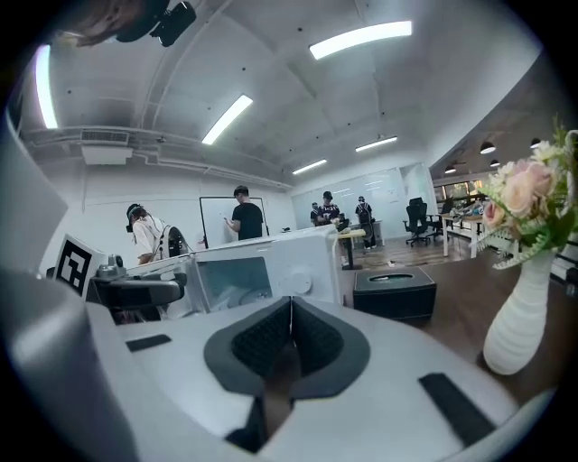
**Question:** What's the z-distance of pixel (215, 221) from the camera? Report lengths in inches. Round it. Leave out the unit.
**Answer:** 75

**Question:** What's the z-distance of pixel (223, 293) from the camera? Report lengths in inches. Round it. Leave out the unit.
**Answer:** 18

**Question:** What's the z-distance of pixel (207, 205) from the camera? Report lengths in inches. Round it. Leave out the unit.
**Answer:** 72

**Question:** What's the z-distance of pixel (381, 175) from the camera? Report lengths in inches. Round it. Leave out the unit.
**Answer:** 162

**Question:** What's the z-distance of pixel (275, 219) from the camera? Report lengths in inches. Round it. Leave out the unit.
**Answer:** 200

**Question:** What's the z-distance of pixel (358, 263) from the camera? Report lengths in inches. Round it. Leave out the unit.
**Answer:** 110

